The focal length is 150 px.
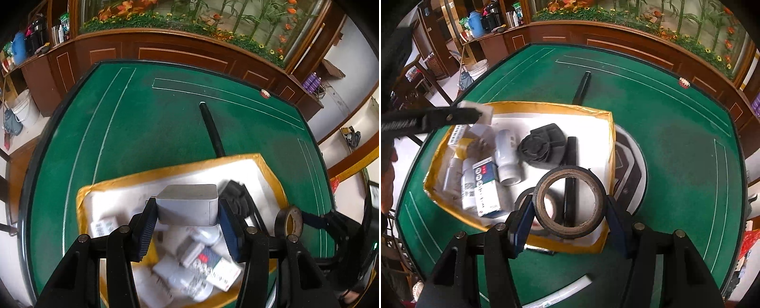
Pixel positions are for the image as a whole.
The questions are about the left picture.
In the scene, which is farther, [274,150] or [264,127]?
[264,127]

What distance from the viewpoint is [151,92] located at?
11.88 inches

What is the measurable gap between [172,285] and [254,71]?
1.358 metres

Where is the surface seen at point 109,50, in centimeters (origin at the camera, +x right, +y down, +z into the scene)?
(-57.8, -83.9, 71.9)

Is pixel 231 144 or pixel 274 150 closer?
pixel 231 144

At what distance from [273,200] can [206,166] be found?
0.140 meters

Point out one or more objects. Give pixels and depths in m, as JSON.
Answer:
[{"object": "blue-and-white carton", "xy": [213, 268], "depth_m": 0.142}, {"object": "grey-white box", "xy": [188, 209], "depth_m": 0.107}, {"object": "tray", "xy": [165, 171], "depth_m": 0.182}, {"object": "green tabletop", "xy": [146, 123], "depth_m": 0.259}, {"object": "black rod", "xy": [212, 129], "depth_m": 0.274}]

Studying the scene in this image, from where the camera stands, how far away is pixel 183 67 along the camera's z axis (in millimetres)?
380

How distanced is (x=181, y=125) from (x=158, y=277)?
25.7 cm

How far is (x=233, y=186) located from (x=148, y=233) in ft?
0.494

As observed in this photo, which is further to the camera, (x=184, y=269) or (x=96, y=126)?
(x=96, y=126)

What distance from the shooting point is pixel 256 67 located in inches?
35.50

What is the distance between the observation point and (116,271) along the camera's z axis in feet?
0.142

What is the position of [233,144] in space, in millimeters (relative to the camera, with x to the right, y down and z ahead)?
(94, -38, 285)

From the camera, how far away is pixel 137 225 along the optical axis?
3.10 inches

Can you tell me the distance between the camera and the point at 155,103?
28.7 cm

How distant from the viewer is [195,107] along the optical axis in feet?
1.010

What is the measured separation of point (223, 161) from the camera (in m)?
0.220
